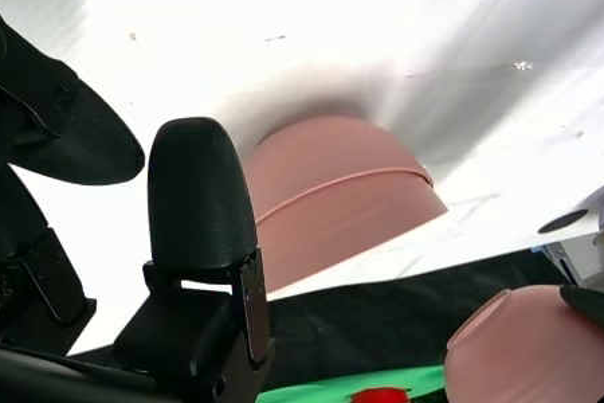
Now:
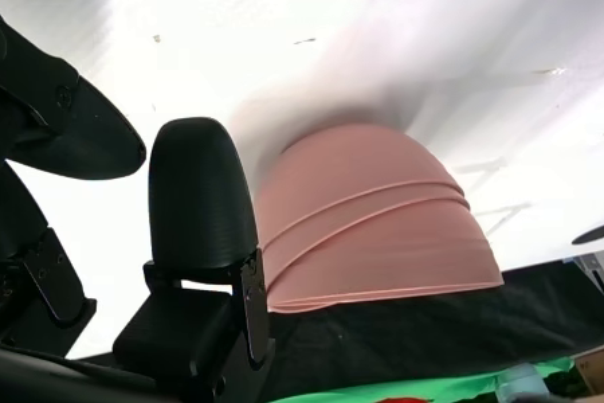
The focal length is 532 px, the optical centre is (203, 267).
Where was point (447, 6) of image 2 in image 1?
[410, 3]
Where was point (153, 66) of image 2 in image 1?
[131, 63]
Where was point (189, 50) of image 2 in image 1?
[166, 47]
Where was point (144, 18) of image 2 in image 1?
[121, 16]
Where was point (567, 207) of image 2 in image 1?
[532, 197]
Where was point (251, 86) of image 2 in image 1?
[226, 82]
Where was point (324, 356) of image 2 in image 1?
[304, 349]
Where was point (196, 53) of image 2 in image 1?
[172, 50]
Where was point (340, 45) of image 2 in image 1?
[310, 41]
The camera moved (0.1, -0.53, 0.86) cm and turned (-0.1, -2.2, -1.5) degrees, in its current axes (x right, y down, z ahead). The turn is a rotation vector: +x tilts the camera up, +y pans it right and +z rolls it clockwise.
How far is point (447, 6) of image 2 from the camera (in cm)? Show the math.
In image 1: (410, 3)
Lens distortion: small
With the camera's turn undone = (410, 3) rotated by (0.1, 2.2, 1.5) degrees = (441, 3)
Shift in x = 441 - 447 = -6 px, too small to triangulate
Depth ≈ 25.0 cm
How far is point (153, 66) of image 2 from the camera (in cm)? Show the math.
In image 1: (131, 63)
Lens distortion: small
With the camera's turn undone = (131, 63) rotated by (0.1, 2.2, 1.5) degrees = (157, 61)
Shift in y = 61 - 66 = -5 px, too small to triangulate
Depth ≈ 24.5 cm
